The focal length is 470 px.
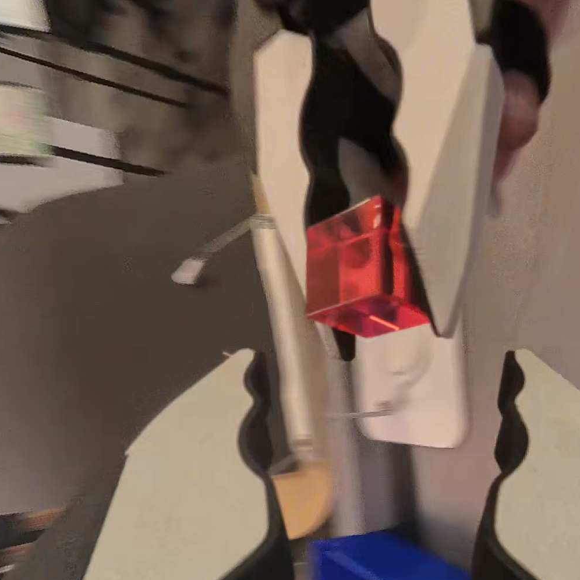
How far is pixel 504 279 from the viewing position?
410mm

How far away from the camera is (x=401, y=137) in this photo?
0.12 m

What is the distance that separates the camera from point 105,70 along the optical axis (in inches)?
194.20

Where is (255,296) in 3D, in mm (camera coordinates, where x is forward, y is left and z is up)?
(428, 25, -10)

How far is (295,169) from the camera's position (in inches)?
5.69

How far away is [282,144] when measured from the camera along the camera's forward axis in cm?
15.1

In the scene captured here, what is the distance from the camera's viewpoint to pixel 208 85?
196.0 cm

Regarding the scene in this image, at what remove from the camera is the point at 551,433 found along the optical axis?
0.08m

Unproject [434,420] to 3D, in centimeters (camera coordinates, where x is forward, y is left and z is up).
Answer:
(46.8, -15.6, -14.0)

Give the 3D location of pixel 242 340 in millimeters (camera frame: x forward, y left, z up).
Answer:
(422, 37, -48)

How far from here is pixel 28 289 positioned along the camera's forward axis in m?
0.52

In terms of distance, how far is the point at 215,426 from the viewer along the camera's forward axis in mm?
97
